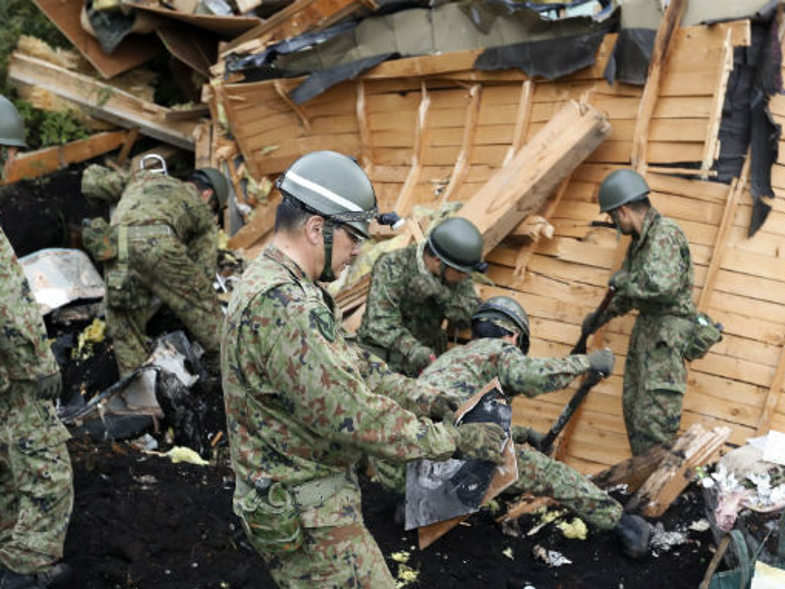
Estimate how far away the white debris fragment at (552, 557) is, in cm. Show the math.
Opposite edges: (532, 549), (571, 564)
Real size ≈ 23.8 cm
Size in the image = √((571 − 532)² + (564 − 549)²) = 42 px
Focal length ≈ 850 px
Depth = focal length × real size / size in the image = 850 × 23.8 / 42 = 481.7 cm
